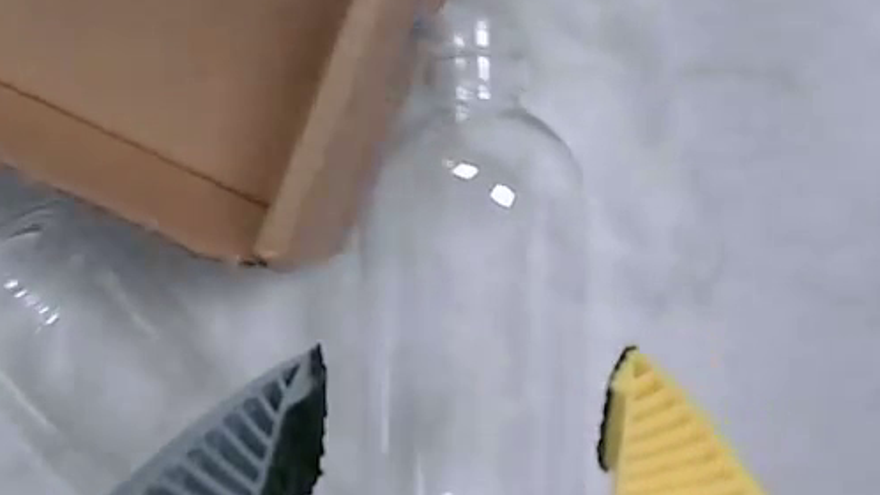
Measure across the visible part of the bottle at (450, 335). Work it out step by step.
True span ~ 4.8 cm
Endpoints: (366, 334), (582, 337)
Span in pixels = sqrt((582 - 366)**2 + (337 - 334)**2) = 216 px
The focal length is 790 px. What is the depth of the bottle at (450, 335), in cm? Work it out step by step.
Distance = focal length * true span / span in pixels = 790 * 4.8 / 216 = 17.6 cm
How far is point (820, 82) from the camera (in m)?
0.166
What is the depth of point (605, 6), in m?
0.172
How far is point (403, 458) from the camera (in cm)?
18.0
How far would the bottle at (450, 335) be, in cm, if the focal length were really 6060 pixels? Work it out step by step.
Distance = focal length * true span / span in pixels = 6060 * 4.8 / 216 = 134.7 cm
